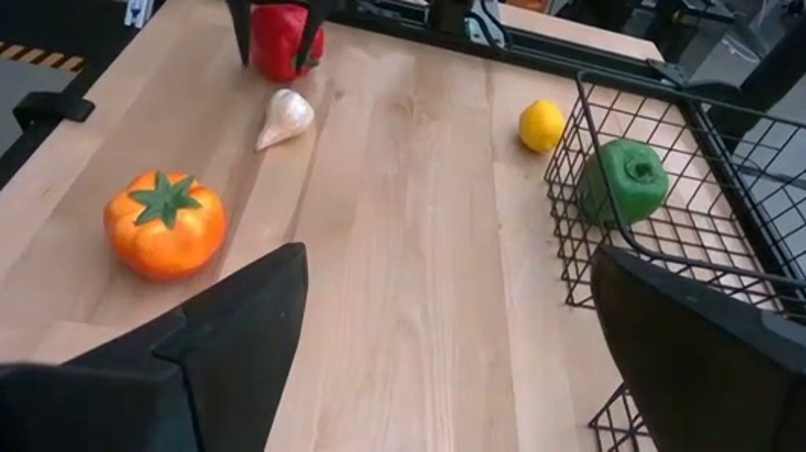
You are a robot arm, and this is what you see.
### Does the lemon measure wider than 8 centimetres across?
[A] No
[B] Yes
A

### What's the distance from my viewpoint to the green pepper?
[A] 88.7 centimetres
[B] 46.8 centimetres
B

